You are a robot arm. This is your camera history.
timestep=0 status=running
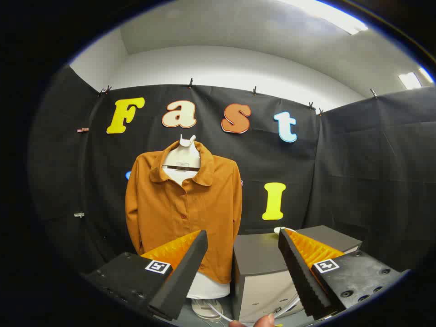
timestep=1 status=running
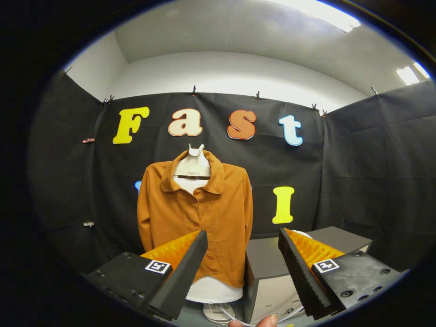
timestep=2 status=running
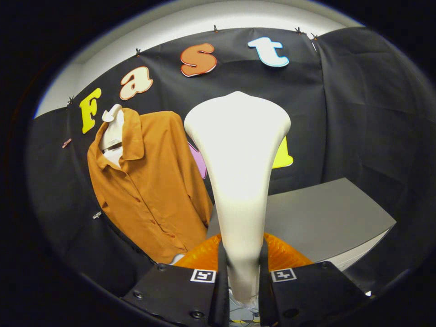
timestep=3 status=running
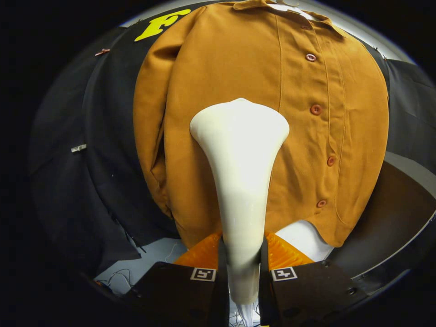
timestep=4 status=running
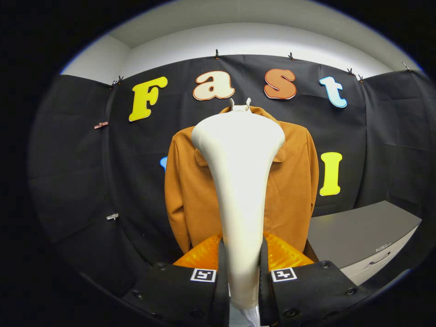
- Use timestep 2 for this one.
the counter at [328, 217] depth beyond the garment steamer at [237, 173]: 0.18m.
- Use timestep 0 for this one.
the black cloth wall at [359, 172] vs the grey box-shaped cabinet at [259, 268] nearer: The grey box-shaped cabinet.
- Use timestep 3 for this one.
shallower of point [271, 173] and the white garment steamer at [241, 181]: The white garment steamer at [241, 181].
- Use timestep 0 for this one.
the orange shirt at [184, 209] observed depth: 0.47m.
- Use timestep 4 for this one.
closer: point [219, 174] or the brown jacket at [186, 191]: Point [219, 174].
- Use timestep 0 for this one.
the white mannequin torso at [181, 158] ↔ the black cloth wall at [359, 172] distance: 1.01m.
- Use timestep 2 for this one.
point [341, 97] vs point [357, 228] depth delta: 0.30m.
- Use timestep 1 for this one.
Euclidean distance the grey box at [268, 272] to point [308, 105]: 1.48m.
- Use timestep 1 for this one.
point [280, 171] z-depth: 0.95m.
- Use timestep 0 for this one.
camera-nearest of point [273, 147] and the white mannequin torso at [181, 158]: The white mannequin torso at [181, 158].
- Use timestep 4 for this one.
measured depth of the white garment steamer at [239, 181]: 0.11m.
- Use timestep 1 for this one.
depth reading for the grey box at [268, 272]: 0.31m.
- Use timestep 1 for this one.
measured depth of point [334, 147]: 0.86m.
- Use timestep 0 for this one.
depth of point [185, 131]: 0.91m.
